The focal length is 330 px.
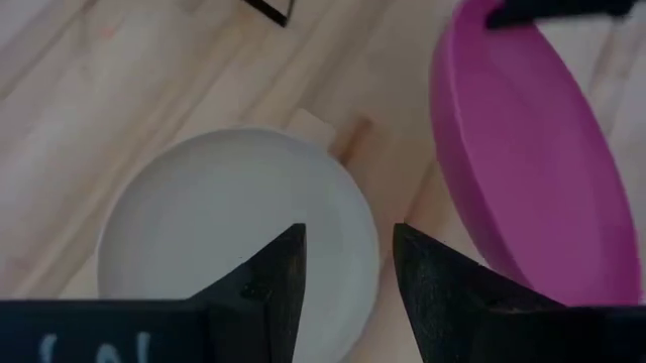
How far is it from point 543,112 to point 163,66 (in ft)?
0.960

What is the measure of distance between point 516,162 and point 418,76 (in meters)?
0.162

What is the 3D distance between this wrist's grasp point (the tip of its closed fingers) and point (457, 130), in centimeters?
7.0

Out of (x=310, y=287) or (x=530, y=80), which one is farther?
(x=310, y=287)

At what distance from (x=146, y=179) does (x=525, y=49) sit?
29.0cm

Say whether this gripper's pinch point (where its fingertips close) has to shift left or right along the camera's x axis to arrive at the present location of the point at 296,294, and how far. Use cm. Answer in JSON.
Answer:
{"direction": "left", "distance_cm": 1.8}

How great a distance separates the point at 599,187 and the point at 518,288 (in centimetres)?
22.1

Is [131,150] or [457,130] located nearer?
[457,130]

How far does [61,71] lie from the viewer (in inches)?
9.76

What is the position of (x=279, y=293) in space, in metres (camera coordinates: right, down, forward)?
(-0.009, 0.022, 0.067)

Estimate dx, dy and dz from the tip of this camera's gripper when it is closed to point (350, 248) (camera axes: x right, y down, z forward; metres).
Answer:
(0.012, 0.037, 0.177)

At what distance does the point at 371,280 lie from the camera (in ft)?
0.943

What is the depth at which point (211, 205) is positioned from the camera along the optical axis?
0.858ft

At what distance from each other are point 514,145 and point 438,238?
129 mm

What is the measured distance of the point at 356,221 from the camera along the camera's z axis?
29.1 cm

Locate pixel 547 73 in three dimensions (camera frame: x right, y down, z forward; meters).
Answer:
(0.157, -0.079, 0.228)

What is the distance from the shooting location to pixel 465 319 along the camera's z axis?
64mm

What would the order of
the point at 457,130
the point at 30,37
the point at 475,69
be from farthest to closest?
the point at 30,37
the point at 475,69
the point at 457,130

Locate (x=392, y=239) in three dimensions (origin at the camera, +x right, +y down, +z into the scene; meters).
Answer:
(0.061, 0.050, 0.298)

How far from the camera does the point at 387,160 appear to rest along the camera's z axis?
1.009ft

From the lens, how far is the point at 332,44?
1.018 feet

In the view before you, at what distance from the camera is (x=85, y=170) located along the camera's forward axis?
0.242 m

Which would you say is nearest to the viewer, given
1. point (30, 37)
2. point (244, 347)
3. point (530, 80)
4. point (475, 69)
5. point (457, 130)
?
point (244, 347)

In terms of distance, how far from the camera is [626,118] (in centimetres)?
40.2

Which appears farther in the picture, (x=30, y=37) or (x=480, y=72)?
(x=30, y=37)

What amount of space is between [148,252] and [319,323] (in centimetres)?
14.6

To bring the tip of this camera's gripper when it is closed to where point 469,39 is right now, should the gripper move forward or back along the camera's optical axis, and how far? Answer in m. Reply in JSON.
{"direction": "forward", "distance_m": 0.088}
